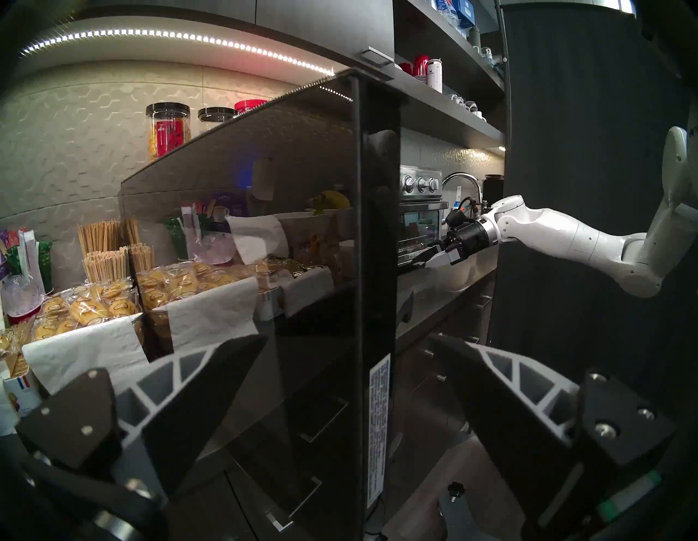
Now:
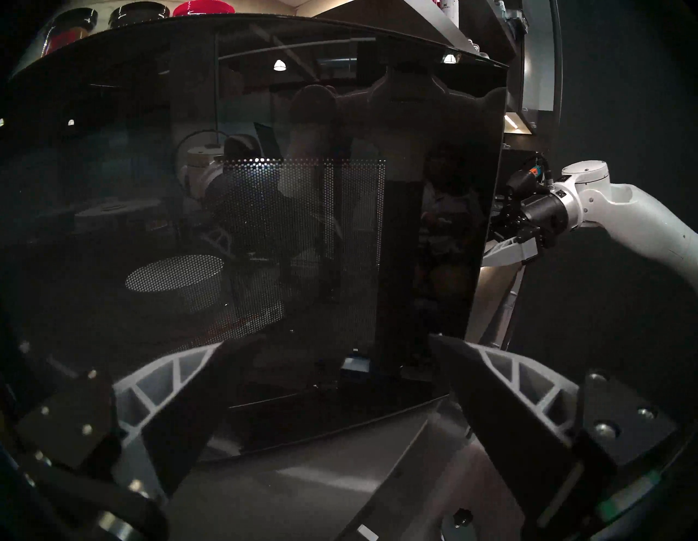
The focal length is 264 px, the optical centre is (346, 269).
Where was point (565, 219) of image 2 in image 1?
[485, 237]
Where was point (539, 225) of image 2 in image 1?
[462, 241]
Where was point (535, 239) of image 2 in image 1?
[457, 249]
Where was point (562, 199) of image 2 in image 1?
[483, 224]
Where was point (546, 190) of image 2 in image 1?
[473, 219]
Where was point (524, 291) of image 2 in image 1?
[496, 294]
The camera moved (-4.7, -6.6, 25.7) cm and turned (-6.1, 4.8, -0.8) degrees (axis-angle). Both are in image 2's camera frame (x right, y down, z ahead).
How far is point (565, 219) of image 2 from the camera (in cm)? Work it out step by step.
Same point in image 1: (485, 237)
Lens distortion: too large to triangulate
Depth by eye ≈ 34.8 cm
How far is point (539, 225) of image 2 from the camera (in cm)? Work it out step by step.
Same point in image 1: (462, 241)
Lens distortion: too large to triangulate
Depth by eye ≈ 33.8 cm
